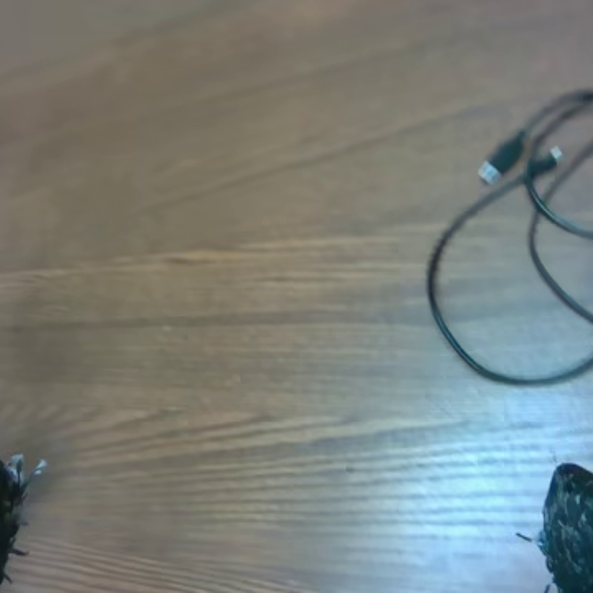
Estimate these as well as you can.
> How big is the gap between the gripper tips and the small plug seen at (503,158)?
The small plug seen at (503,158) is 0.417 m away.
